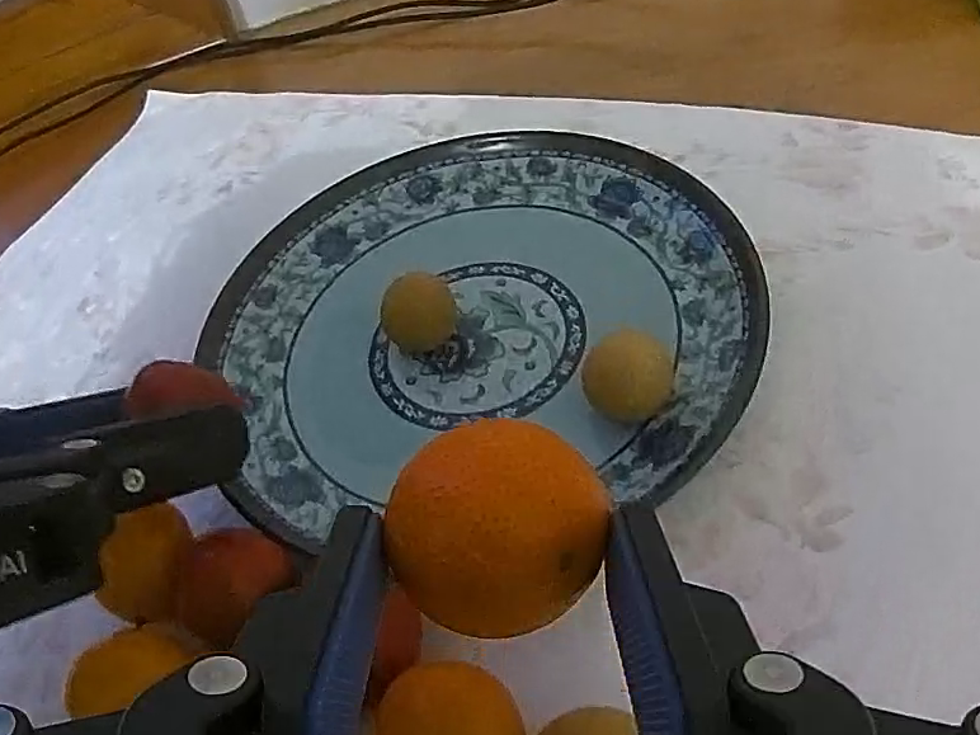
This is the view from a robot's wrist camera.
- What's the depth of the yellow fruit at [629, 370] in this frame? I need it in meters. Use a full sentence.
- Measured from the camera, the yellow fruit at [629, 370] is 0.199 m away.
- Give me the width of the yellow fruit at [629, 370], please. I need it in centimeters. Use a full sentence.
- The yellow fruit at [629, 370] measures 2.4 cm across.
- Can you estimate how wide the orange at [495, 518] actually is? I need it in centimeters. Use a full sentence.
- The real width of the orange at [495, 518] is roughly 3.4 cm.
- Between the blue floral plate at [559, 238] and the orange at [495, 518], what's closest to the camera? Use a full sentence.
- Of the blue floral plate at [559, 238] and the orange at [495, 518], nearest the camera position is the orange.
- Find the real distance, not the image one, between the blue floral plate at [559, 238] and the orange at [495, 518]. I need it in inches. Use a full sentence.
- Between the blue floral plate at [559, 238] and the orange at [495, 518], the distance is 6.5 in.
